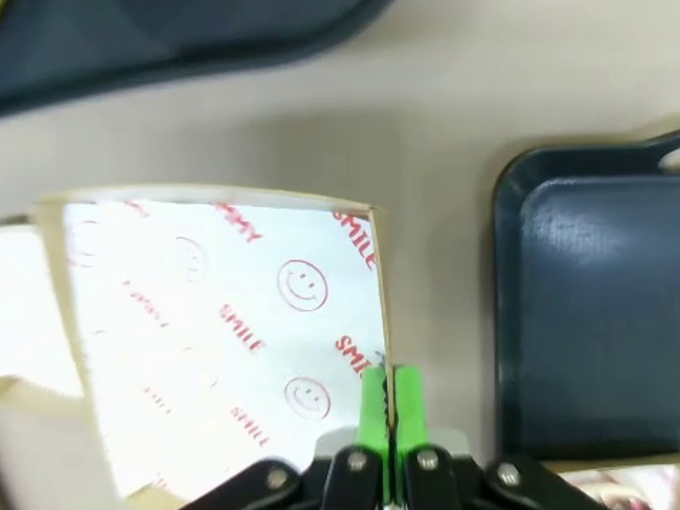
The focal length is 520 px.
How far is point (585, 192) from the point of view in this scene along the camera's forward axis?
266 mm

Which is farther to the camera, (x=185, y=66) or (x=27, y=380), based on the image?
(x=27, y=380)

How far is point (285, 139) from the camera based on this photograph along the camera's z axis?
29.6 cm

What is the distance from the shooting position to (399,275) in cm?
30.1

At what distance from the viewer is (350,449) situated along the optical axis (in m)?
0.104

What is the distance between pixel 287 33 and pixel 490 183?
0.473ft

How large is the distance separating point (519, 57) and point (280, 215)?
18.8 cm

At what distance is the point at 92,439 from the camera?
1.247 ft

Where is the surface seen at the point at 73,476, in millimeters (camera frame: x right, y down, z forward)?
(-244, 196, 397)

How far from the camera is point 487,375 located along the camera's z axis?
0.303m

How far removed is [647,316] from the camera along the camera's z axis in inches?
10.69

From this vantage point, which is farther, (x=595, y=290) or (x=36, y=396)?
(x=36, y=396)

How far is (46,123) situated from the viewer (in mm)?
324

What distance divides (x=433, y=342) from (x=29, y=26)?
363mm

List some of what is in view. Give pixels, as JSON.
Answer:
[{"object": "white paper liner", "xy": [195, 333]}]

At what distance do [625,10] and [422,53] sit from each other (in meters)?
0.122

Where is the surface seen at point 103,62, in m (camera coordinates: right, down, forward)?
(-0.158, -0.126, 0.304)

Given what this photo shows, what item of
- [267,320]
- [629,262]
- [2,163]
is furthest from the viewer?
[2,163]
